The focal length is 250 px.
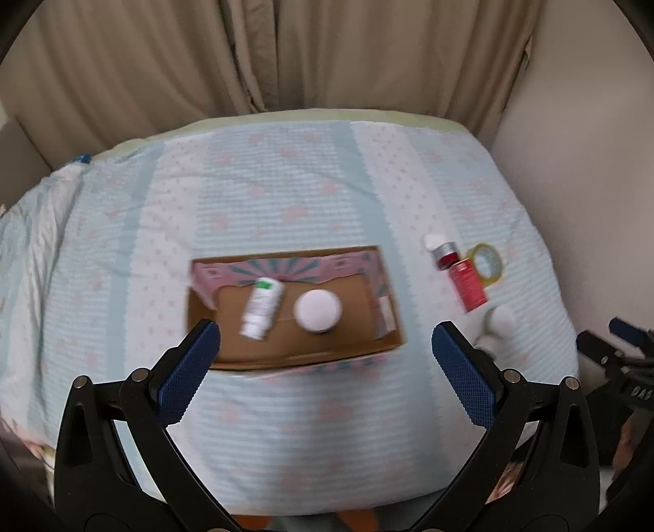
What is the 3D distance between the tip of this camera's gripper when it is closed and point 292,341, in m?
0.297

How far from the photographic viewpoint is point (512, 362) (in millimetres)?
382

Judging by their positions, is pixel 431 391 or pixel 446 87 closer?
pixel 431 391

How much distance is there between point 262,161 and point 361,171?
24.9cm

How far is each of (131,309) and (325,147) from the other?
60.5 centimetres

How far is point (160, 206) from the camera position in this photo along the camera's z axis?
509mm

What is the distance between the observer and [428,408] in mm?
349

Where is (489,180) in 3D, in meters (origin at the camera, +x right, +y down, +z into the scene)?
(0.499, -0.218, 0.638)

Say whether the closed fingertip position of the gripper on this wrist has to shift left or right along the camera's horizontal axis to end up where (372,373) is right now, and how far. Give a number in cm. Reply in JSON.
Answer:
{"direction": "right", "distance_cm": 7.5}

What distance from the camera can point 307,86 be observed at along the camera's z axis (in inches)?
28.09

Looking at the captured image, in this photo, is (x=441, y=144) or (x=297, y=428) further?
(x=441, y=144)

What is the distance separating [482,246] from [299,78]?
740 millimetres

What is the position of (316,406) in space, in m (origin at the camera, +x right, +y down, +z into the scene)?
(-0.016, 0.248, 0.349)

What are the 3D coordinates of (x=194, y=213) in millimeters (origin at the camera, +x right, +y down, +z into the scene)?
(-299, -87, 509)

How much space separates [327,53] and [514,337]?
35.52 inches

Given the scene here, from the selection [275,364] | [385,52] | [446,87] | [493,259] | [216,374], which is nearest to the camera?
[275,364]

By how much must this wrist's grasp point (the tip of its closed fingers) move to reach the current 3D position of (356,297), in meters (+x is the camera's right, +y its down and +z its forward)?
(0.053, 0.048, 0.315)

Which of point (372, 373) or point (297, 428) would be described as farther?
point (372, 373)

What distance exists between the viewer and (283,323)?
41.1 centimetres

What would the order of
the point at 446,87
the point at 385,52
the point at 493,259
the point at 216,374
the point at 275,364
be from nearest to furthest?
the point at 275,364 < the point at 216,374 < the point at 493,259 < the point at 385,52 < the point at 446,87

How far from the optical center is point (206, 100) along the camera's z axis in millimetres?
653

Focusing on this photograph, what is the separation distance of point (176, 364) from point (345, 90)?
33.03 inches

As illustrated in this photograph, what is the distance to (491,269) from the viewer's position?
1.610ft

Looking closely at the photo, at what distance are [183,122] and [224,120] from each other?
169mm

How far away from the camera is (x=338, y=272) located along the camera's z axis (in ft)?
1.447

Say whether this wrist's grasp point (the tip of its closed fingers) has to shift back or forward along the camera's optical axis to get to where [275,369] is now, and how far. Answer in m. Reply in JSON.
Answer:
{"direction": "forward", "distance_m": 0.174}

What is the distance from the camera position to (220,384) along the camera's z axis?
35.0 cm
